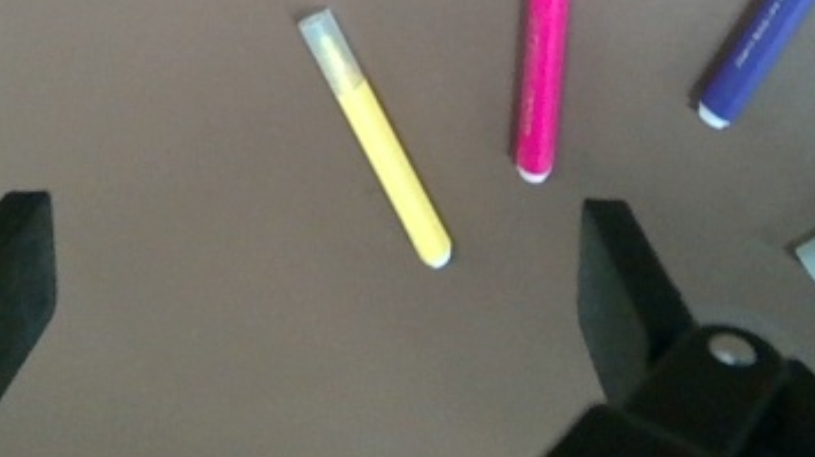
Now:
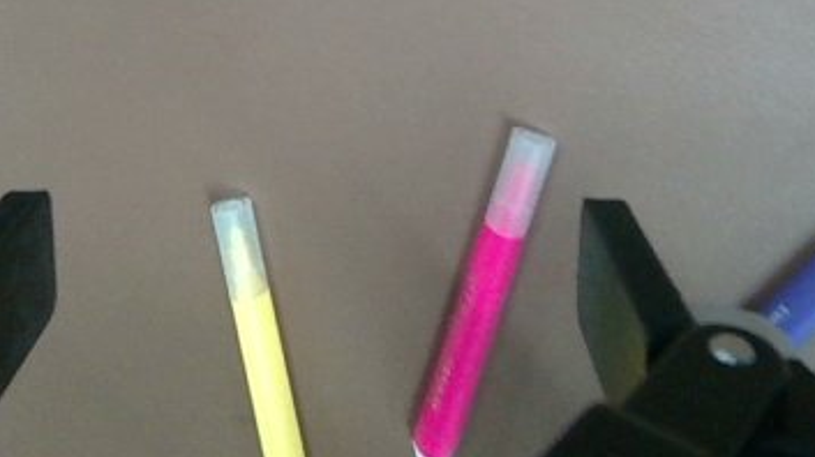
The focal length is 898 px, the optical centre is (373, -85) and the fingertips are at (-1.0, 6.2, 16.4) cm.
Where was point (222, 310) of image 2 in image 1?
[330, 106]
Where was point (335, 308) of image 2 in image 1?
[425, 77]
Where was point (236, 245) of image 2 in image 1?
[328, 50]
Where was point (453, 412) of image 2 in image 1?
[543, 132]
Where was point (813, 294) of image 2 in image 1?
out of view
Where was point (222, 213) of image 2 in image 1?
[309, 27]
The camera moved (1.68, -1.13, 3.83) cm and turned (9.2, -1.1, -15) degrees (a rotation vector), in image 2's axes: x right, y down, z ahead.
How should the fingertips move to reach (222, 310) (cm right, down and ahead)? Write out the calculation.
In image 1: (330, 106)
Lens distortion: small
Without the rotation = (330, 106) rotated by (-9.2, 1.1, 15) degrees = (276, 245)
Parallax in y = 245 − 310 = -65 px
Pixels from centre = 245 − (-85) = 330 px
Depth = (focal length × move down − pixels from centre × move ahead) ÷ parallax = (898 × (-1.13) − 330 × 3.83) ÷ (-65) = (-1014.74 − 1263.9) ÷ (-65) = -2278.64 ÷ (-65) = 35.1 cm
Right of the camera ≈ -5.9 cm
Down from the camera ≈ 15.6 cm
From the fingertips = (right, down, depth) − fingertips = (-5.9, 15.6, 35.1) − (-1.0, 6.2, 16.4) = (-4.9, 9.4, 18.7) cm
Between the fingers? no
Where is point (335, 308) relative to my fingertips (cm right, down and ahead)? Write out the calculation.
In image 1: (425, 77)
Lens distortion: small
Without the rotation = (425, 77) rotated by (-9.2, 1.1, 15) degrees = (380, 241)
Parallax in y = 241 − 308 = -67 px
Pixels from centre = 241 − (-85) = 326 px
Depth = (focal length × move down − pixels from centre × move ahead) ÷ parallax = (898 × (-1.13) − 326 × 3.83) ÷ (-67) = (-1014.74 − 1248.58) ÷ (-67) = -2263.32 ÷ (-67) = 33.8 cm
Right of the camera ≈ -1.4 cm
Down from the camera ≈ 14.9 cm
From the fingertips = (right, down, depth) − fingertips = (-1.4, 14.9, 33.8) − (-1.0, 6.2, 16.4) = (-0.4, 8.7, 17.4) cm
Between the fingers? no
